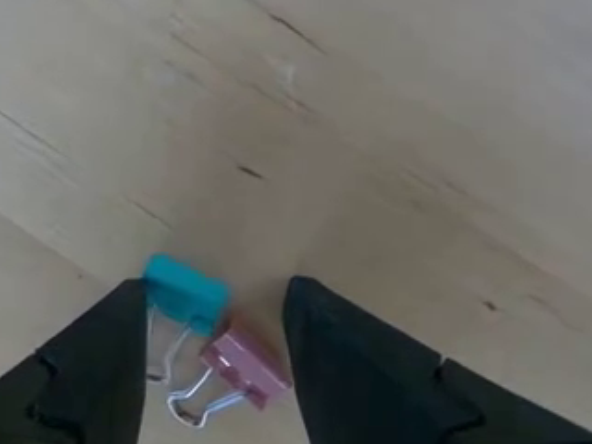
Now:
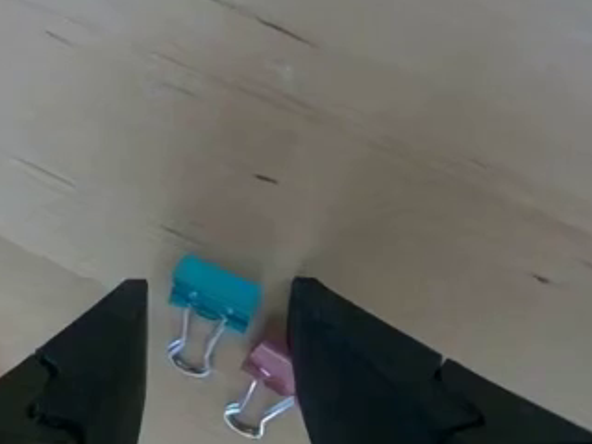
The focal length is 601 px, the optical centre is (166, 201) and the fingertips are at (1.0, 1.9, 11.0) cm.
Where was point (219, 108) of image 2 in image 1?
[219, 97]
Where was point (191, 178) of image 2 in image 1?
[179, 162]
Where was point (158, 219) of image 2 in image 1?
[138, 199]
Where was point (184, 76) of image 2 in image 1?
[188, 59]
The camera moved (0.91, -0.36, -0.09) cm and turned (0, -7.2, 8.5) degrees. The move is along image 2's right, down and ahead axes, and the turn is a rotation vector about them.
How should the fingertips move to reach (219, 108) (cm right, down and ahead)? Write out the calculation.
Same point in image 1: (219, 97)
Lens distortion: small
With the camera's turn undone = (219, 97) rotated by (0, 7.2, -8.5) degrees = (280, 83)
Parallax in x = 280 − 219 = 61 px
Pixels from centre = 280 − 166 = 114 px
Depth = (focal length × move right − pixels from centre × move ahead) / parallax = (601 × 0.91 − 114 × (-0.09)) / 61 = (546.91 − (-10.26)) / 61 = 557.17 / 61 = 9.1 cm
Right of the camera = (x − centre x) × depth / focal length = (219 − 166) × 9.1 / 601 = 0.8 cm
Down from the camera = (y − centre y) × depth / focal length = (108 − 201) × 9.1 / 601 = -1.4 cm
From the fingertips = (right, down, depth) − fingertips = (0.8, -1.4, 9.1) − (1.0, 1.9, 11.0) = (-0.2, -3.3, -1.9) cm
Is that point where the fingertips would close? no
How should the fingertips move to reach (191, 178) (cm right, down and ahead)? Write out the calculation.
Same point in image 1: (179, 162)
Lens distortion: small
With the camera's turn undone = (179, 162) rotated by (0, 7.2, -8.5) degrees = (249, 154)
Parallax in x = 249 − 191 = 58 px
Pixels from centre = 249 − 166 = 83 px
Depth = (focal length × move right − pixels from centre × move ahead) / parallax = (601 × 0.91 − 83 × (-0.09)) / 58 = (546.91 − (-7.47)) / 58 = 554.38 / 58 = 9.6 cm
Right of the camera = (x − centre x) × depth / focal length = (191 − 166) × 9.6 / 601 = 0.4 cm
Down from the camera = (y − centre y) × depth / focal length = (178 − 201) × 9.6 / 601 = -0.4 cm
From the fingertips = (right, down, depth) − fingertips = (0.4, -0.4, 9.6) − (1.0, 1.9, 11.0) = (-0.6, -2.3, -1.4) cm
Is that point where the fingertips would close? no
